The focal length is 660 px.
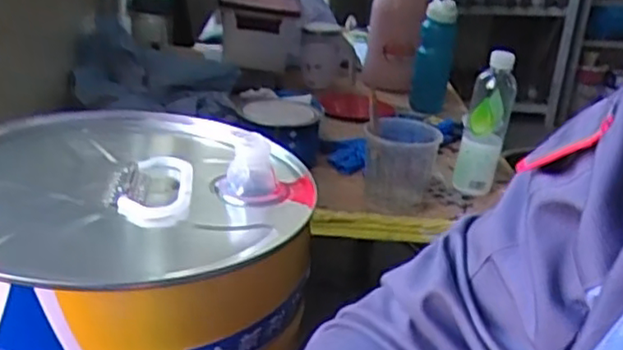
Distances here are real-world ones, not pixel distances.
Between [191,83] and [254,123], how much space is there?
18.2 centimetres

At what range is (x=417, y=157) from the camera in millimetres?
892

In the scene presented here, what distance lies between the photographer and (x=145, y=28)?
4.763 ft

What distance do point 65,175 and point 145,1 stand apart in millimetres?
941

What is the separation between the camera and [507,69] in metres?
0.896

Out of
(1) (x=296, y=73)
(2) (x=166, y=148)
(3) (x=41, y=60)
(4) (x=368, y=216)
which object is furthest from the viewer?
(1) (x=296, y=73)

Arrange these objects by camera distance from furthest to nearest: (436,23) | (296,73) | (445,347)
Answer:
(296,73), (436,23), (445,347)

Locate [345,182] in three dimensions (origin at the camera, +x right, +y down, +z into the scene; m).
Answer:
(0.052, 0.012, 0.996)

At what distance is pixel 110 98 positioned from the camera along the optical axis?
1069 mm

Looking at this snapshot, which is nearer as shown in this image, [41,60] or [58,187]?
[58,187]

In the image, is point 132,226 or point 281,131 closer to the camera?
point 132,226

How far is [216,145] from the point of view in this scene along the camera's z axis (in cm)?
54.2

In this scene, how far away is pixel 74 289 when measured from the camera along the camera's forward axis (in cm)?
32.3

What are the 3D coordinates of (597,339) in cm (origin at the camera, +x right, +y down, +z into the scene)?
(10.5, 6.0, 24.0)

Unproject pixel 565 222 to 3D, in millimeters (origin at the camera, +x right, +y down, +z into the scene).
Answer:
(104, 19, 271)

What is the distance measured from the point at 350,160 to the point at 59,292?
776mm

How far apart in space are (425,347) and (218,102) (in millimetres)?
863

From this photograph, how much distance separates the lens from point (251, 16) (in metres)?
1.517

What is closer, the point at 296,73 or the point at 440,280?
the point at 440,280

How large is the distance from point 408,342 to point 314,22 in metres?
1.213

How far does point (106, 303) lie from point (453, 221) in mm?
663

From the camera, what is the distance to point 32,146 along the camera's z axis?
18.64 inches

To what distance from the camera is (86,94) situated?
1085mm
